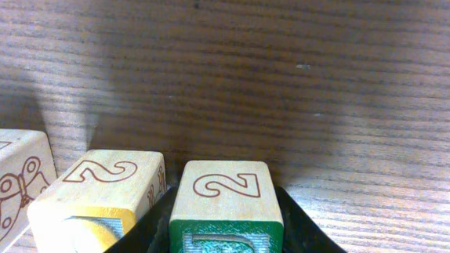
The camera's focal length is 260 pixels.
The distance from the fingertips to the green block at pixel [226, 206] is 0.025 metres.
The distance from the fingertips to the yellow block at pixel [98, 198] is 0.043 metres.
